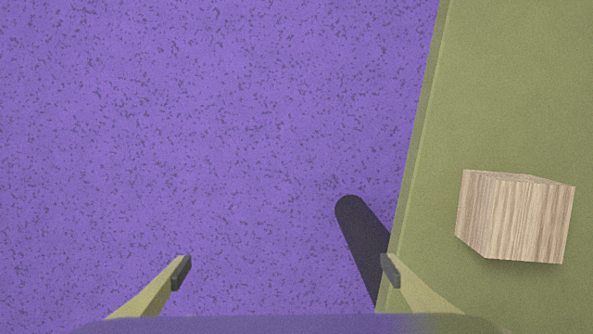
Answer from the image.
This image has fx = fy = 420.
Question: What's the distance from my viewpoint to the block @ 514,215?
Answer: Looks like 282 millimetres.

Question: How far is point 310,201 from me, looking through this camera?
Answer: It's about 1157 millimetres away.

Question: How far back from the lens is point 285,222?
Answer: The depth is 1163 millimetres.

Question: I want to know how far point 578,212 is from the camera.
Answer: Roughly 338 millimetres from the viewpoint.

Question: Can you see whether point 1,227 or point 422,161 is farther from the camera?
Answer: That's point 1,227.

